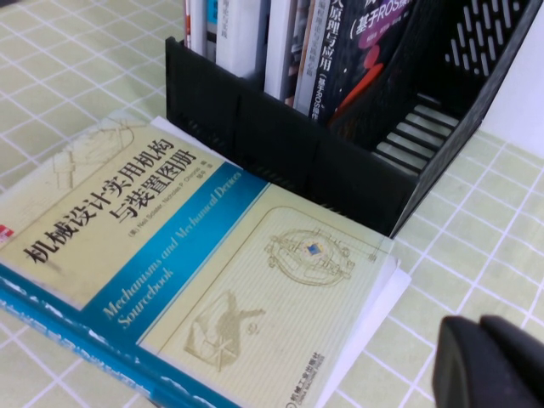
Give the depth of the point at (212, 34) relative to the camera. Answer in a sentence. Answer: Its depth is about 43 cm.
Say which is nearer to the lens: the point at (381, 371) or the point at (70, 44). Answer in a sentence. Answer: The point at (381, 371) is closer.
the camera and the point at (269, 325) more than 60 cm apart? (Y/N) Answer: N
